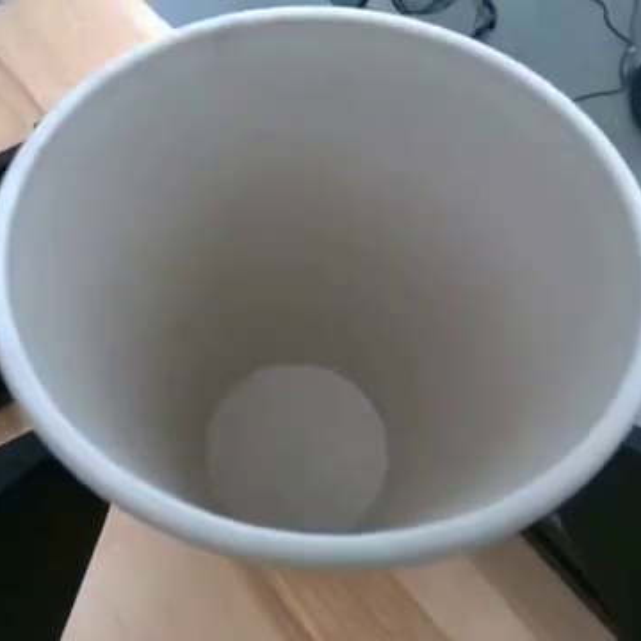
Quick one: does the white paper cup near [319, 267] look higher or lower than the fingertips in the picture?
Higher
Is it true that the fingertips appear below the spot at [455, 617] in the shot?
No
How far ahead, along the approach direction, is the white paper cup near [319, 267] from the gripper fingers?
Roughly 0.019 metres
